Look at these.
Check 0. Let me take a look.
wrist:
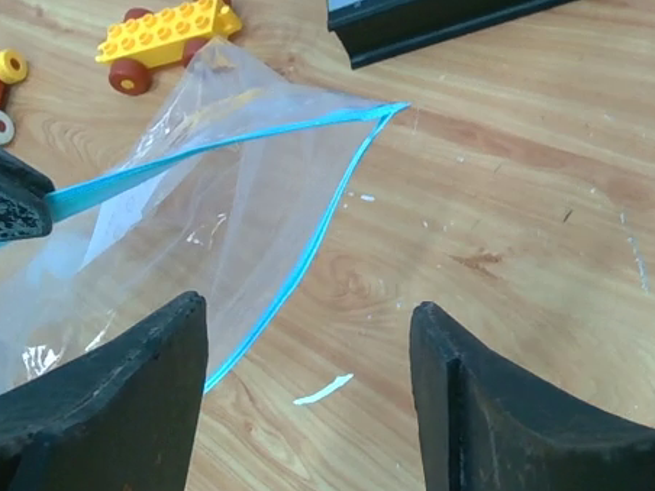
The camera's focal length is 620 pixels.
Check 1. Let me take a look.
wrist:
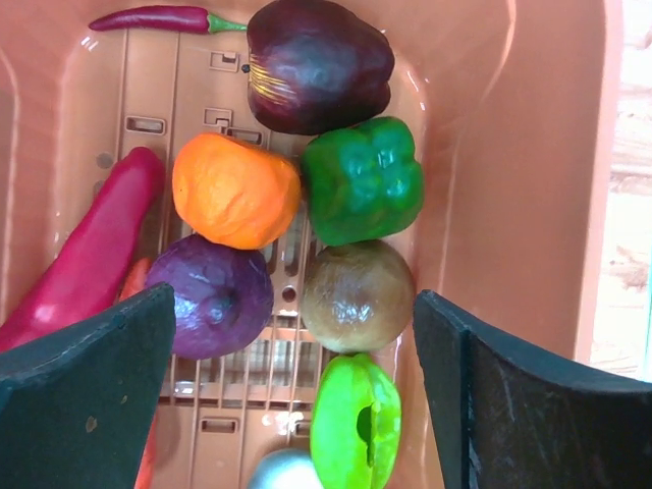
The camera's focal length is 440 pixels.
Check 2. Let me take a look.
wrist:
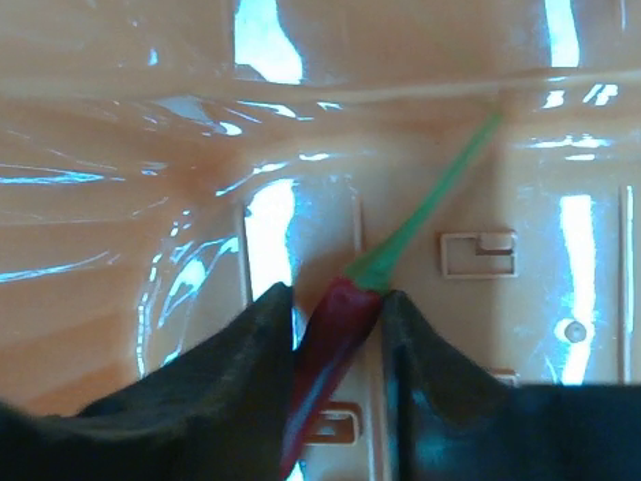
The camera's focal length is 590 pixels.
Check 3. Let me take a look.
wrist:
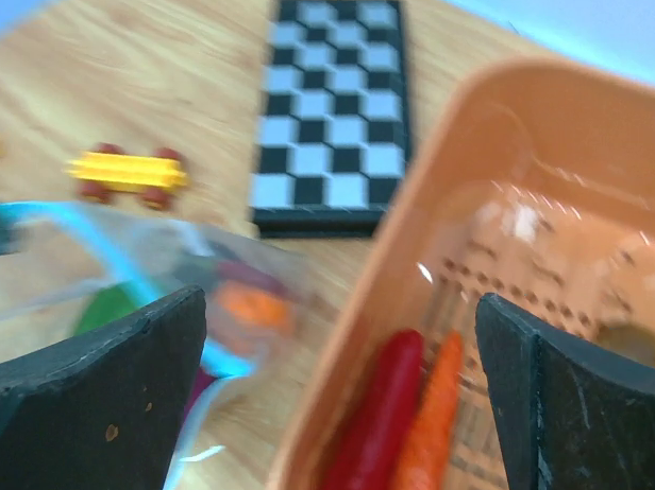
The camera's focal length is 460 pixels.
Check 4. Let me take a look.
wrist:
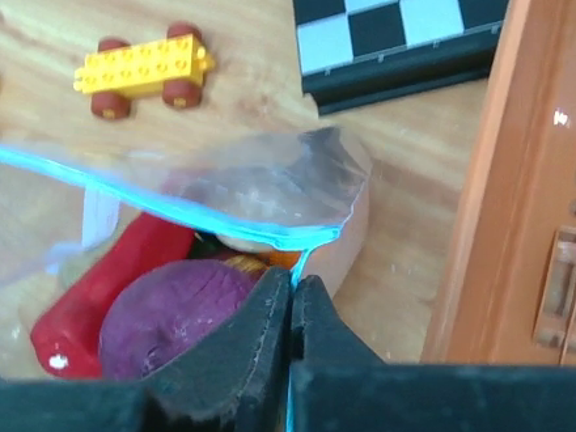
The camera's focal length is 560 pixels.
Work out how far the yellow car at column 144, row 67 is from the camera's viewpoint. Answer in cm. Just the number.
43
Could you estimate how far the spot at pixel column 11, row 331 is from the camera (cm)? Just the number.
43
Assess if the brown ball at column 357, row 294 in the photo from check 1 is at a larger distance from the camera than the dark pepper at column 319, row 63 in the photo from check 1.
yep
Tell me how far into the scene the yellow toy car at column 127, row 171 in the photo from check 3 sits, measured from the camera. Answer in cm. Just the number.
47
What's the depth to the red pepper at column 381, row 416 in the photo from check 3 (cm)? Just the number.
32
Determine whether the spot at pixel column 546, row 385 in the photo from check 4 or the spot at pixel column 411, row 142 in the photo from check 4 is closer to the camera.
spot at pixel column 546, row 385 in the photo from check 4
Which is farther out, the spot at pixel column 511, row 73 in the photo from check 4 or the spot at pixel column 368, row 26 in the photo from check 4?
spot at pixel column 368, row 26 in the photo from check 4
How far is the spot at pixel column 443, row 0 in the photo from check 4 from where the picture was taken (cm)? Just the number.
35
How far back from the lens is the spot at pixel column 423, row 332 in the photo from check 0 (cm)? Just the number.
12
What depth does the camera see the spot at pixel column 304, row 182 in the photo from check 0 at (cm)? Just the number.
37
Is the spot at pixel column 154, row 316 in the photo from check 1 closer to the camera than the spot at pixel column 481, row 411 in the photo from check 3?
yep
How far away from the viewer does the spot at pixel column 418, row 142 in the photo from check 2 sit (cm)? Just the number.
14
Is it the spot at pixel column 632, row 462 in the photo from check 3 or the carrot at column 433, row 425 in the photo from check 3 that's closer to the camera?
spot at pixel column 632, row 462 in the photo from check 3
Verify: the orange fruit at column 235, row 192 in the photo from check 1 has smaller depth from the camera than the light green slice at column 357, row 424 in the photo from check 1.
yep
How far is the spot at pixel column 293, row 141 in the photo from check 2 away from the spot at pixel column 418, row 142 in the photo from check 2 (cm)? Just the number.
3
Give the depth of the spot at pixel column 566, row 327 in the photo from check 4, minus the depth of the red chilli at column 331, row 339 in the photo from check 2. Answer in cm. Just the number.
15
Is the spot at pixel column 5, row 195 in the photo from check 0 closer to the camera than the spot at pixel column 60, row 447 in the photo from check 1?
nope
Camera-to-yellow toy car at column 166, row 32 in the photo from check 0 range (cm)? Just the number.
42
